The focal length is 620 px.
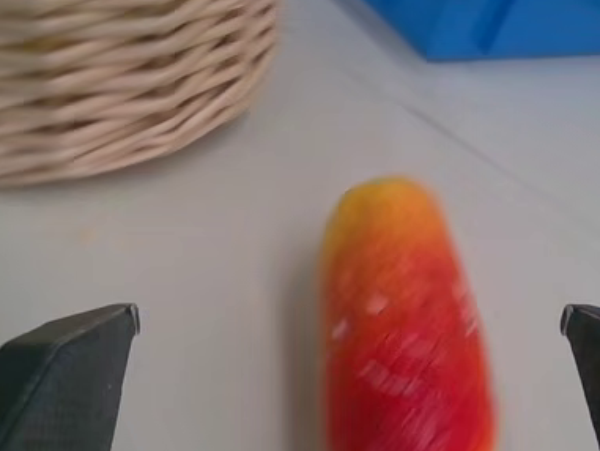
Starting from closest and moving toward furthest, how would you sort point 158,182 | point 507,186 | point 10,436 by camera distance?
point 10,436
point 158,182
point 507,186

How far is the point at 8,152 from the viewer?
0.650 ft

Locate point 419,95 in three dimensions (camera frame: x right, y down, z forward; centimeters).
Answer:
(6.9, -7.4, 36.2)

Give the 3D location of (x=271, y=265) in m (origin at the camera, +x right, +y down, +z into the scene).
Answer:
(-0.010, 0.015, 0.229)

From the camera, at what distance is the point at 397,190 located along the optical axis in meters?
0.209

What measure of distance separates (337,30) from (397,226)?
0.233 m

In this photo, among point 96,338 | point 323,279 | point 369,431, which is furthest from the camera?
point 323,279

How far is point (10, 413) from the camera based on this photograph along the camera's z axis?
6.2 cm

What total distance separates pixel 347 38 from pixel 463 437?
29.2cm

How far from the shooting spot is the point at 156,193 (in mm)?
240

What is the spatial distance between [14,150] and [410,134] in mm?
198

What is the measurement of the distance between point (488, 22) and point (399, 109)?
3.35 inches

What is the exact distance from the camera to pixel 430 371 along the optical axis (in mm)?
159

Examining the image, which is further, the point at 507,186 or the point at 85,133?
the point at 507,186

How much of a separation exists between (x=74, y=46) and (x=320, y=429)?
133mm

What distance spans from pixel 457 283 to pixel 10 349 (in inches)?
5.58

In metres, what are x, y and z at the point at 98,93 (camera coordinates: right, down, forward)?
(-0.062, -0.040, 0.197)

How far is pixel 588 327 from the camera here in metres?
0.093

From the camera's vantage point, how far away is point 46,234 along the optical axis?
21.3cm

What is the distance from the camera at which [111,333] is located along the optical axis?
89 millimetres

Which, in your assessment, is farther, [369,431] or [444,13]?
[444,13]

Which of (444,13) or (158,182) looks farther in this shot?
(444,13)

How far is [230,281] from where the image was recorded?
0.220 m
